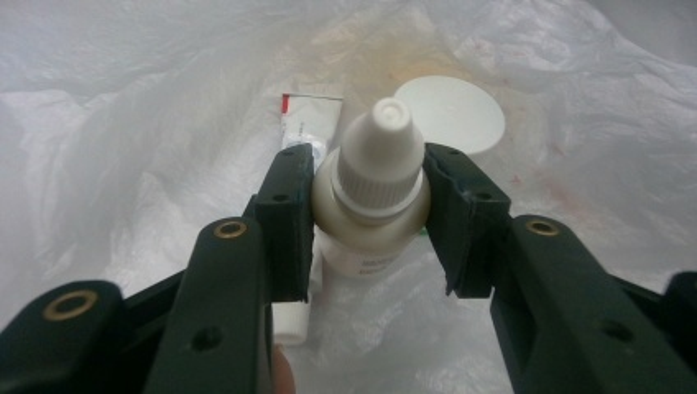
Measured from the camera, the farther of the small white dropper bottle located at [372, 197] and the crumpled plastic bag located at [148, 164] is the crumpled plastic bag.
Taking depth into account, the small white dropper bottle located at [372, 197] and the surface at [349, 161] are 1.0 centimeters apart.
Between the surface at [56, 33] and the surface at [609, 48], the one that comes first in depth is the surface at [56, 33].
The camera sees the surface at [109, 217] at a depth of 14.7 centimeters.
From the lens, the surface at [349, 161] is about 8.4 centimeters away.
